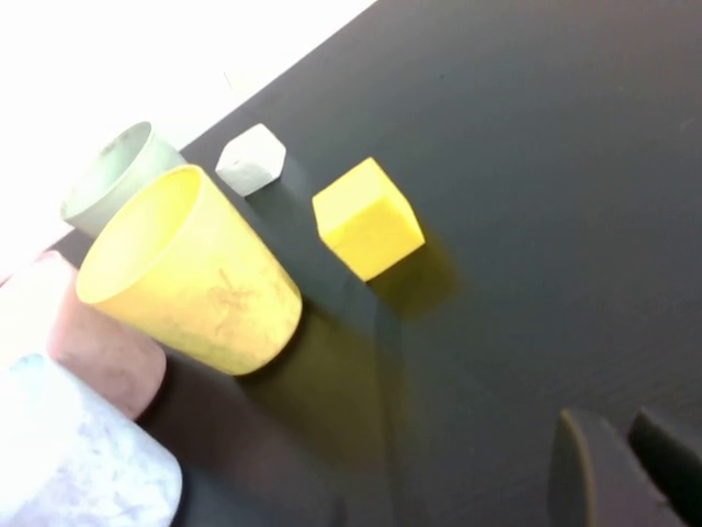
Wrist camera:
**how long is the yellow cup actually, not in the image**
10.4 centimeters

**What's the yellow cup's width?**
6.9 centimeters

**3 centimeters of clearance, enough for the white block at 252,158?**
no

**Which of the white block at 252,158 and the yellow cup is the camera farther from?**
the white block

